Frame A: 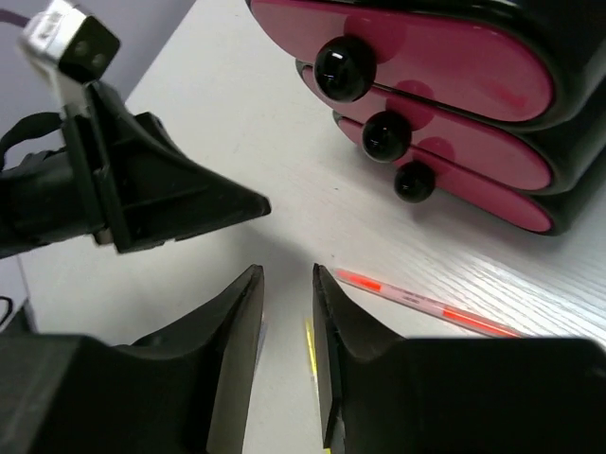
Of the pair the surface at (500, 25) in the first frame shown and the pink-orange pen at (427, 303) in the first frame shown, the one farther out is the pink-orange pen at (427, 303) in the first frame shown.
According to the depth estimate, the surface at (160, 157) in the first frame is 0.22 m from the camera.
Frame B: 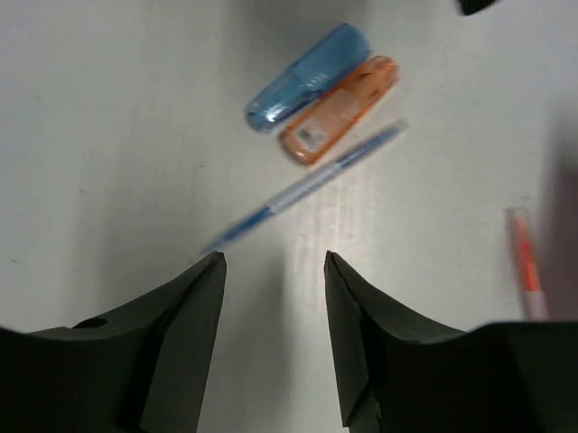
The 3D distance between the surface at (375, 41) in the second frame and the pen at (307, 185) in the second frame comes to 0.10 m.
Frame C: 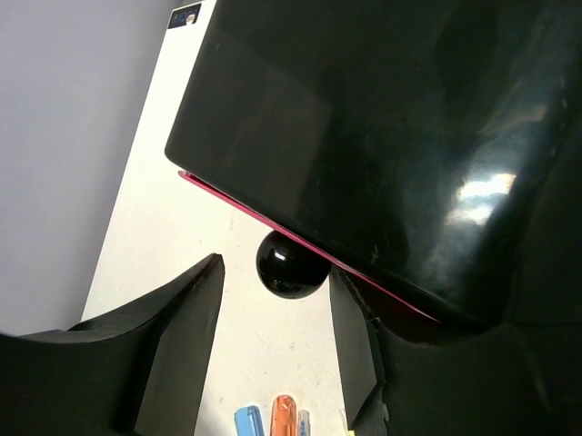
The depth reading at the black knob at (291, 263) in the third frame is 0.13 m.
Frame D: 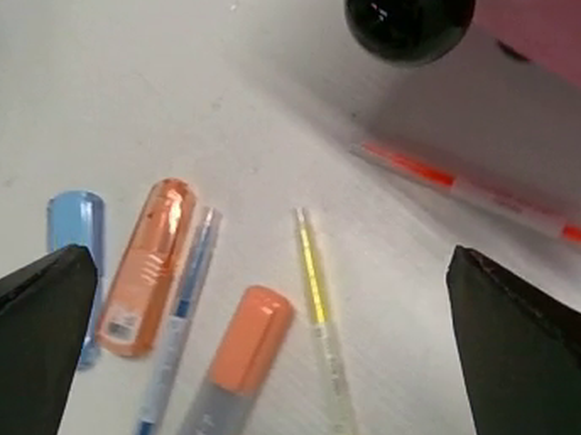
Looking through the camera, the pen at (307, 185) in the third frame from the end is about 0.21 m away.
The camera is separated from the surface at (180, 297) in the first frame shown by 0.41 m.
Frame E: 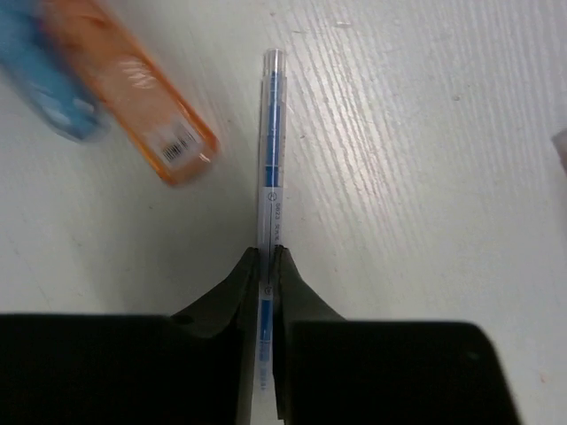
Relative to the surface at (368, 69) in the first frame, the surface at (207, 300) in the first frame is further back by 0.22 m.
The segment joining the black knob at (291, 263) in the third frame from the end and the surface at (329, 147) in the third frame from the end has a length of 0.05 m.
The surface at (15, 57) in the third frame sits 0.57 m from the camera.
